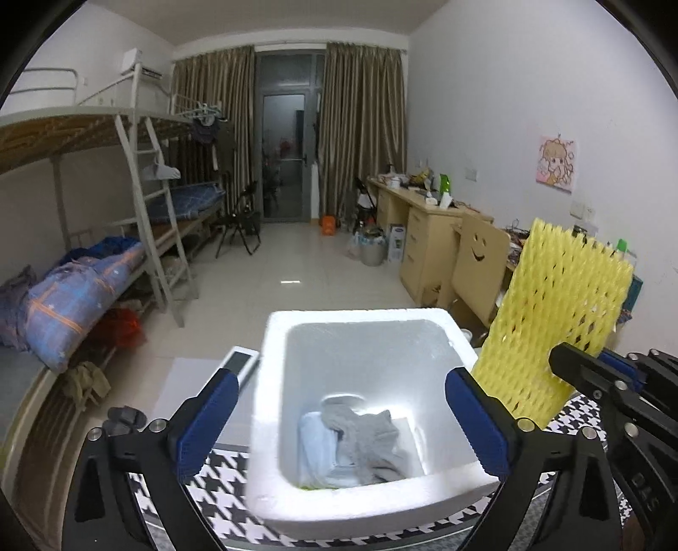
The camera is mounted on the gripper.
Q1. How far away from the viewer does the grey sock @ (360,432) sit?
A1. 0.242 m

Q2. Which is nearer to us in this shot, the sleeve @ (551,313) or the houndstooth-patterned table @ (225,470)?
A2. the sleeve

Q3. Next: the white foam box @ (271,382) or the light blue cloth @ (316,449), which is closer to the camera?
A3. the white foam box

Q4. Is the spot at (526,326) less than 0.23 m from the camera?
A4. yep

